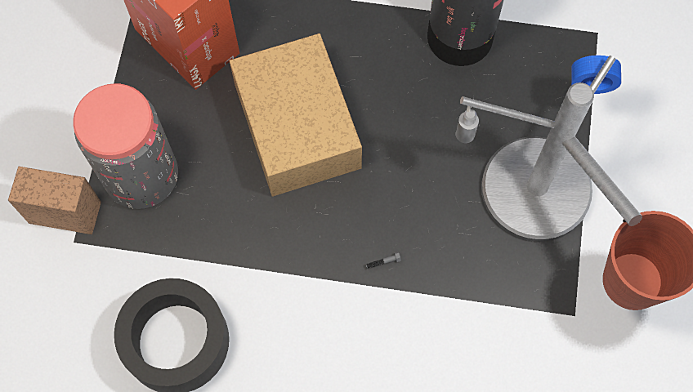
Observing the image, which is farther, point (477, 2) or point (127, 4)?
point (127, 4)

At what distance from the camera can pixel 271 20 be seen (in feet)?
4.027

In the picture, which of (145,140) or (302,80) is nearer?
(145,140)

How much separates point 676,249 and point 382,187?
0.324 meters

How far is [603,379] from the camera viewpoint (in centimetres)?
108.4

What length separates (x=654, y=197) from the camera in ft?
3.778

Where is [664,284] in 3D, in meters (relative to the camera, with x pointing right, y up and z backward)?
(0.305, -0.085, -1.010)

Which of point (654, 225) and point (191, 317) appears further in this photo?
point (191, 317)

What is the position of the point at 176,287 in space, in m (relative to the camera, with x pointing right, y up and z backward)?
(-0.173, -0.092, -1.070)

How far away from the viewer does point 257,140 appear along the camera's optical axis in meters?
1.107

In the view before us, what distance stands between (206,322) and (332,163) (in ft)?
0.701

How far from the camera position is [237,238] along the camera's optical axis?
1.137m

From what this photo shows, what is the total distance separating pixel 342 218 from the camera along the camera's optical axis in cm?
114.4

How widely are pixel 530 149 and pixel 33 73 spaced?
0.568 meters

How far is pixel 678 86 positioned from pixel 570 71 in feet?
0.405

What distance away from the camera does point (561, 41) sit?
1.217 m

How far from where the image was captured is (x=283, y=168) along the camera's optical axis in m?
1.096
